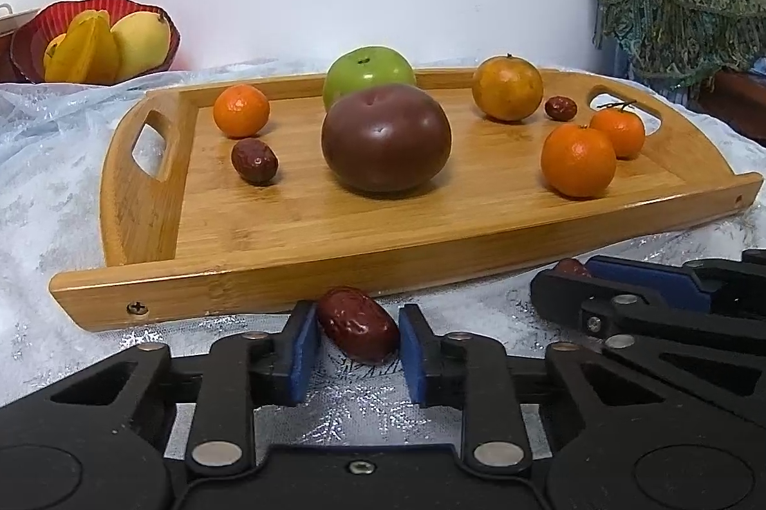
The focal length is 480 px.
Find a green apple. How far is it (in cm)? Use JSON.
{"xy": [364, 67], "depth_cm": 28.2}
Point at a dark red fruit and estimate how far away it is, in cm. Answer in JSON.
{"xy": [350, 317], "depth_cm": 14.9}
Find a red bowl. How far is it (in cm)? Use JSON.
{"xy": [32, 38], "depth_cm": 47.2}
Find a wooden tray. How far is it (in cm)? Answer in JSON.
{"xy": [193, 242], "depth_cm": 20.6}
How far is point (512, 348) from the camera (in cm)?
16.6
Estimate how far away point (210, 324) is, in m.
0.164
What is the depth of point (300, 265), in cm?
16.5
